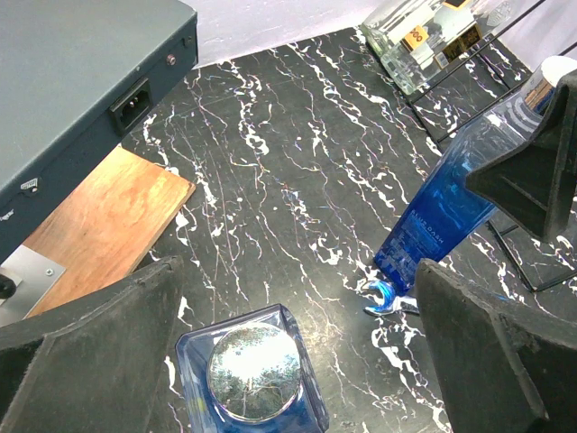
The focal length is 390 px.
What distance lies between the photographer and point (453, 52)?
0.59 metres

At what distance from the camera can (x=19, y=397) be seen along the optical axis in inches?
2.55

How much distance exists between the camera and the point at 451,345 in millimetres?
113

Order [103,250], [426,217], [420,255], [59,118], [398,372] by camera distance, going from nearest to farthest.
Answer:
[59,118] < [426,217] < [420,255] < [398,372] < [103,250]

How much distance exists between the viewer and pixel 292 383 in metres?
0.14

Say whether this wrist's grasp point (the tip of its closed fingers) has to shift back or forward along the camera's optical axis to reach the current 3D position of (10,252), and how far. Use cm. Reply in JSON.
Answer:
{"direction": "forward", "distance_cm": 5.1}

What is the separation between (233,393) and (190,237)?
0.38 m

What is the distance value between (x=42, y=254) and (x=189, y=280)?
17.0 centimetres

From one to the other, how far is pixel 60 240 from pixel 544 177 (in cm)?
48.9

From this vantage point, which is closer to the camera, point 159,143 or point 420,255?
point 420,255

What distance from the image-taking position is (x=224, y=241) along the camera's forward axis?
0.50 m

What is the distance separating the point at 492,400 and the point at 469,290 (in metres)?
0.03

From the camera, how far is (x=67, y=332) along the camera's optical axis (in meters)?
0.08

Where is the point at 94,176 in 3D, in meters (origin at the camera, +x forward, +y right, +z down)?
(0.513, -0.251, -0.052)

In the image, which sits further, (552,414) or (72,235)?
(72,235)

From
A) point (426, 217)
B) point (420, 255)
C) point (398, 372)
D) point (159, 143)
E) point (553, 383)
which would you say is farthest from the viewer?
point (159, 143)

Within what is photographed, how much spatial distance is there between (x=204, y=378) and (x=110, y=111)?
0.15 meters

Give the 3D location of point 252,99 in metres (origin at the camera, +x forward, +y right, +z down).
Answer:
(0.614, -0.055, -0.183)

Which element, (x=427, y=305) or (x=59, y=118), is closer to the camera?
(x=427, y=305)

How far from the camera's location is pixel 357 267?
19.33 inches

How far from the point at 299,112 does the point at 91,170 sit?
0.42 meters

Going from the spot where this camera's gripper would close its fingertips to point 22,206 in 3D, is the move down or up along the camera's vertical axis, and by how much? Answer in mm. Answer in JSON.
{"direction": "up", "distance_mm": 24}

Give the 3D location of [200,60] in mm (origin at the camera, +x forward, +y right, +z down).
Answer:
(633, -141, -250)

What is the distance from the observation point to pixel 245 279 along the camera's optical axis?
474 millimetres

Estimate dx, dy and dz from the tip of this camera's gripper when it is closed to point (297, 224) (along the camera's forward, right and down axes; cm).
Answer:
(36.6, 0.8, -0.9)

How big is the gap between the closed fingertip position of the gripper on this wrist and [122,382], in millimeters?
71

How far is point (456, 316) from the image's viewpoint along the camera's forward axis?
109mm
